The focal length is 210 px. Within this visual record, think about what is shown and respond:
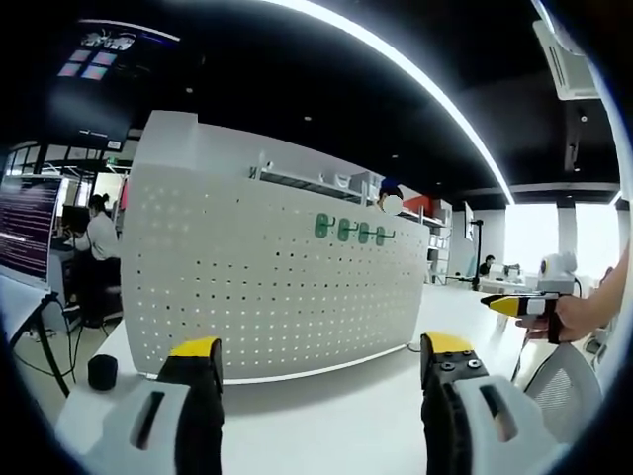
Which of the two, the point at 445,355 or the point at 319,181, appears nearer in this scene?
the point at 445,355

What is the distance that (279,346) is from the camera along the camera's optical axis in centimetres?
35.2

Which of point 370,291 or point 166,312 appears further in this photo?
point 370,291

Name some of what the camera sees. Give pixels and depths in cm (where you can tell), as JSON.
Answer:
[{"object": "white perforated mounting plate", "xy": [267, 287], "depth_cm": 33.9}, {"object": "small black cylinder", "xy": [102, 372]}]

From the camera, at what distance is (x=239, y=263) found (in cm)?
31.5

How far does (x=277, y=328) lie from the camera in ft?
1.147

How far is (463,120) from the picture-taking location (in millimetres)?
1650

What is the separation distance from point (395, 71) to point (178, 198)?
2346mm

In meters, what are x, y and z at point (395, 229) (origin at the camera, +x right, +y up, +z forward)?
(0.183, 0.030, 0.485)

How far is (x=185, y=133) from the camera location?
2.071 metres

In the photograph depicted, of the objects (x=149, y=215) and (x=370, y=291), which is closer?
(x=149, y=215)

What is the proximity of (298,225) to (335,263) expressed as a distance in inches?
4.23

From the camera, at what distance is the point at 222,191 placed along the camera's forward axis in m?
0.296

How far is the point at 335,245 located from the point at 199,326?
288 millimetres

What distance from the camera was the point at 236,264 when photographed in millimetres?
313

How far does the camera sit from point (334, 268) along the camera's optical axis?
1.322 feet

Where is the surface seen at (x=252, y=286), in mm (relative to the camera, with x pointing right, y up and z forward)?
(-110, -74, 327)

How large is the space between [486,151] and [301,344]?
3.268 m
